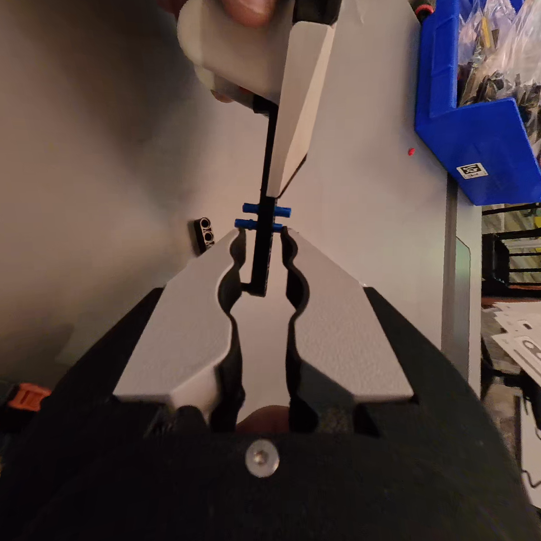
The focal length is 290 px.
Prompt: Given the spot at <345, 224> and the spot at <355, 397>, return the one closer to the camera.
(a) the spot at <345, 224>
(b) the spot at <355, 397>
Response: (b) the spot at <355, 397>

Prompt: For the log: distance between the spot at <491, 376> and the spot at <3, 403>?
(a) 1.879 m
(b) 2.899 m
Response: (b) 2.899 m

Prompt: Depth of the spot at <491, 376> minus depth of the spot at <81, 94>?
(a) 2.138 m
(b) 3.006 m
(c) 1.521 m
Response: (a) 2.138 m

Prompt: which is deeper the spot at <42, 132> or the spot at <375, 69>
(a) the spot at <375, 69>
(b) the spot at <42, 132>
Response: (a) the spot at <375, 69>

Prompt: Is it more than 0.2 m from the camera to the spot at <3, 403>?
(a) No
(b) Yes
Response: (a) No

